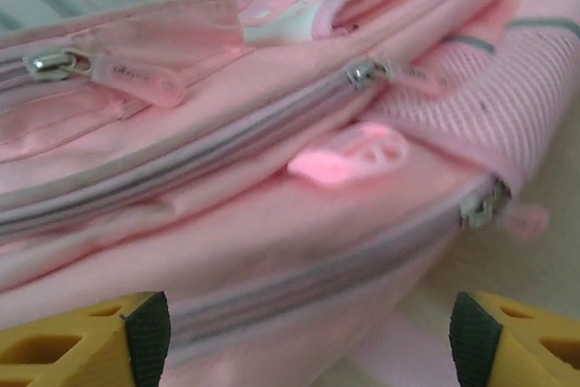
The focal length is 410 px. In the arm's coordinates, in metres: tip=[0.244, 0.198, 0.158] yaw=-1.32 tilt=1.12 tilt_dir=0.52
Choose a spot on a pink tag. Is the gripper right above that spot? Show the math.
Pink tag: pixel (367, 149)
Where the gripper would land: (450, 375)
Error right in the picture ≈ 0.009 m, ignoring height (the point only appears left of the landing spot because of the viewpoint)
Error up in the picture ≈ 0.059 m
Picture right, in the arm's axes = (cos(yaw), sin(yaw)) = (cos(-1.32), sin(-1.32)) = (0.248, -0.969)
Picture up, in the arm's axes = (-sin(yaw), cos(yaw)) = (0.969, 0.248)
Move = error right × picture right + error up × picture up = 0.009 × (0.248, -0.969) + 0.059 × (0.969, 0.248) = (0.059, 0.006) m
Target = tip + move = (0.244, 0.198) + (0.059, 0.006) = (0.303, 0.204) m
Length of the move = √(0.059² + 0.006²) = 0.059 m
Lined up (within 0.02 m)? 0.059 ≥ 0.02, so no
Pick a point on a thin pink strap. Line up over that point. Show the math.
Thin pink strap: pixel (397, 353)
Where the gripper would land: (450, 375)
Error right in the picture ≈ -0.025 m
Error up in the picture ≈ 0.012 m
Picture right, in the arm's axes = (cos(yaw), sin(yaw)) = (cos(-1.32), sin(-1.32)) = (0.248, -0.969)
Picture up, in the arm's axes = (-sin(yaw), cos(yaw)) = (0.969, 0.248)
Move = error right × picture right + error up × picture up = -0.025 × (0.248, -0.969) + 0.012 × (0.969, 0.248) = (0.005, 0.027) m
Target = tip + move = (0.244, 0.198) + (0.005, 0.027) = (0.249, 0.225) m
Length of the move = √(0.005² + 0.027²) = 0.027 m
Lined up already (within 0.02 m)? 0.027 ≥ 0.02, so no
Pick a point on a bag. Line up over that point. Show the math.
Bag: pixel (261, 147)
Where the gripper would land: (450, 375)
Error right in the picture ≈ -0.026 m
Error up in the picture ≈ 0.061 m
Picture right, in the arm's axes = (cos(yaw), sin(yaw)) = (cos(-1.32), sin(-1.32)) = (0.248, -0.969)
Picture up, in the arm's axes = (-sin(yaw), cos(yaw)) = (0.969, 0.248)
Move = error right × picture right + error up × picture up = -0.026 × (0.248, -0.969) + 0.061 × (0.969, 0.248) = (0.053, 0.040) m
Target = tip + move = (0.244, 0.198) + (0.053, 0.040) = (0.297, 0.238) m
Length of the move = √(0.053² + 0.040²) = 0.066 m
Lined up already (within 0.02 m)? 0.066 ≥ 0.02, so no
